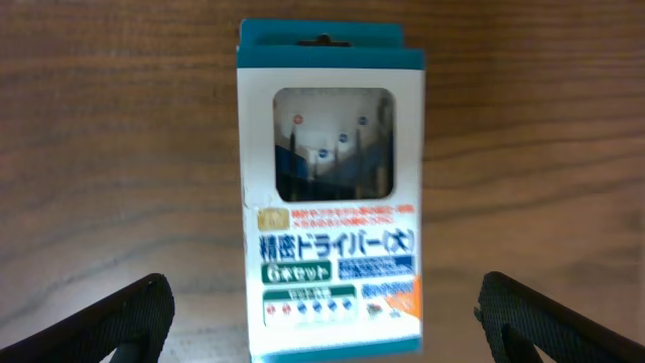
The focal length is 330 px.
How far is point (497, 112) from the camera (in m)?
0.16
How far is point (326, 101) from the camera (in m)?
0.14
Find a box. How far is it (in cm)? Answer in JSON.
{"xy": [330, 75], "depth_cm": 12.5}
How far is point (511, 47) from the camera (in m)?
0.16
